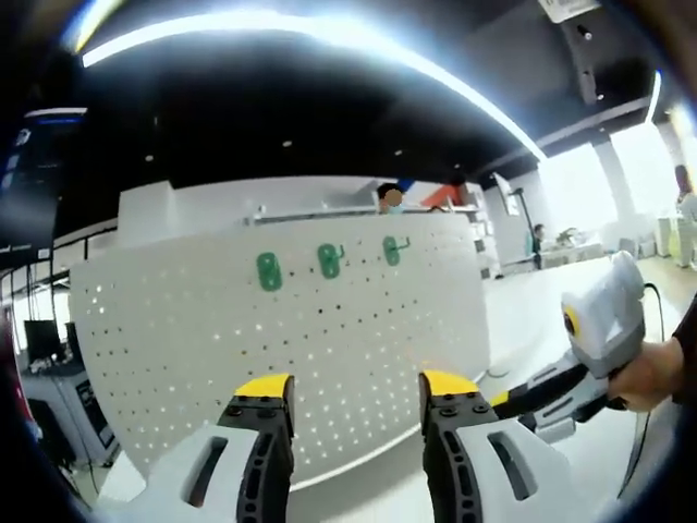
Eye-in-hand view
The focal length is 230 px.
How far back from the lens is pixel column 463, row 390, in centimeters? about 7.8 centimeters
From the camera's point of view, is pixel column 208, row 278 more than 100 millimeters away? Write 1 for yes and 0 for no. 1
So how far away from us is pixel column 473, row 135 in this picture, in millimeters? about 2963 millimeters
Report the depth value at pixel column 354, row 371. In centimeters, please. about 28.9 centimeters
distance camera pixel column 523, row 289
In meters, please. about 1.052 meters
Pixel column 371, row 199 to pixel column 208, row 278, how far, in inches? about 114.5 inches
